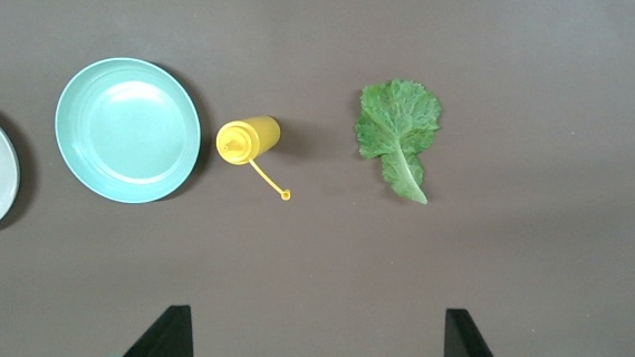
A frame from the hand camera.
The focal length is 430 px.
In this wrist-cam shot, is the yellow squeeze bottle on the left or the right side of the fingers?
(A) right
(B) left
(B) left
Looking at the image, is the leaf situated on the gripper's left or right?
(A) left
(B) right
(B) right
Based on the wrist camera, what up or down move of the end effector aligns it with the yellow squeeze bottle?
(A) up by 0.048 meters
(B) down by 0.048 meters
(A) up by 0.048 meters
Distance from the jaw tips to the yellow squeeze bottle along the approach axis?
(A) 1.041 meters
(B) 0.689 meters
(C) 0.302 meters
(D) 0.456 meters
(C) 0.302 meters
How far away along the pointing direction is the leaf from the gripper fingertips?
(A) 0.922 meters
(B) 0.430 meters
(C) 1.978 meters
(B) 0.430 meters
